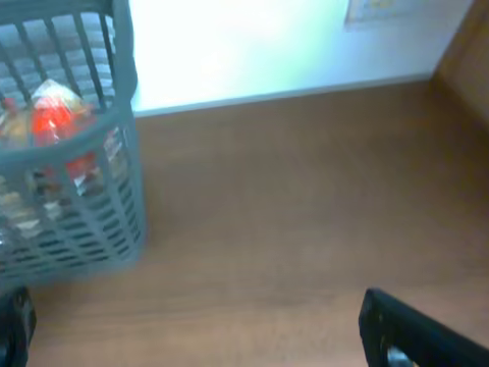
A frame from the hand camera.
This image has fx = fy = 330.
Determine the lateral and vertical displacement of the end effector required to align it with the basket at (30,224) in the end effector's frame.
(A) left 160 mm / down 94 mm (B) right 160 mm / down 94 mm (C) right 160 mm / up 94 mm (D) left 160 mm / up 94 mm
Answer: A
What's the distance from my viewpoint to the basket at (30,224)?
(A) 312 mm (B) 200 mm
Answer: A
